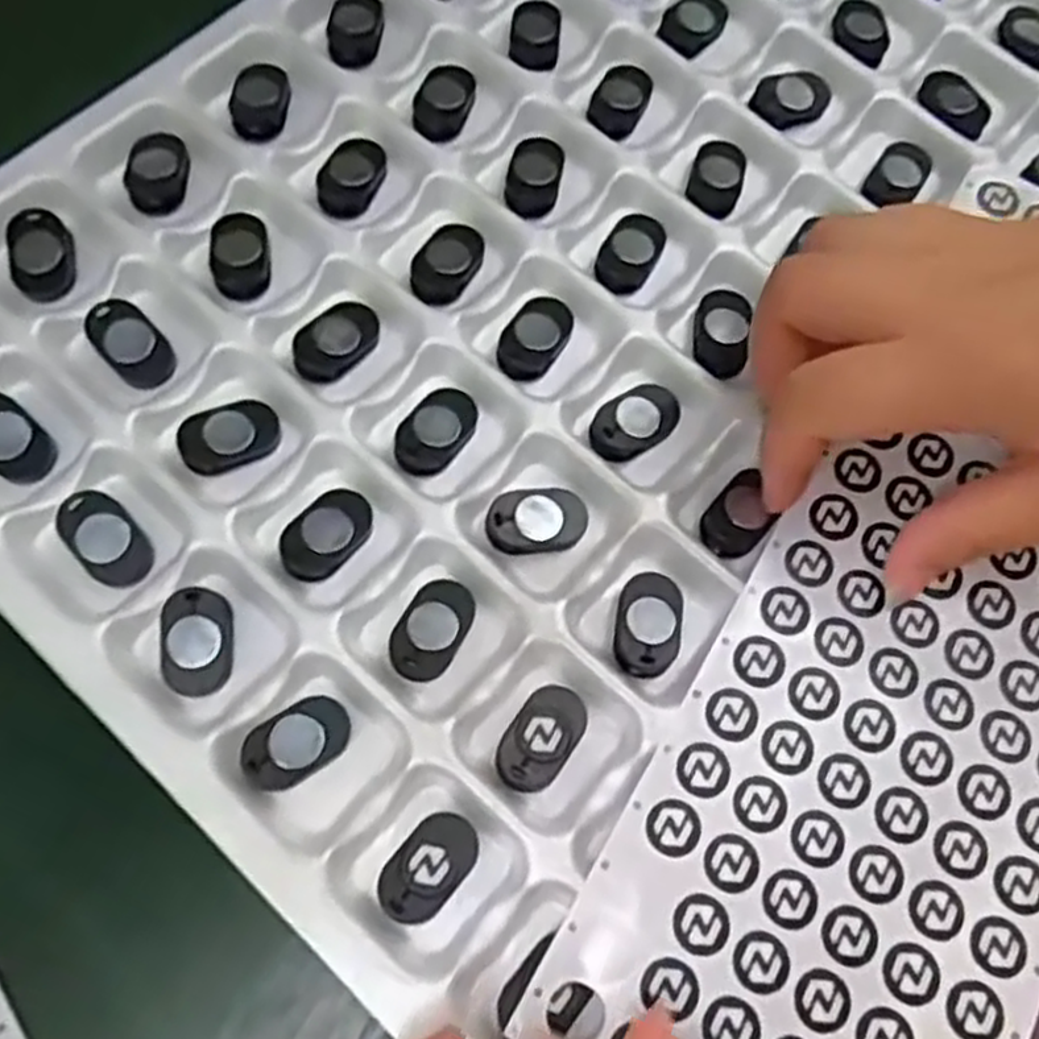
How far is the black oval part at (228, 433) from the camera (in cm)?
27.2
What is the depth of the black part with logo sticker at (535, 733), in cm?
25.1
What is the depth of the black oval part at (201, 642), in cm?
25.4
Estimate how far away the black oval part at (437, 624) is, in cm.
26.3
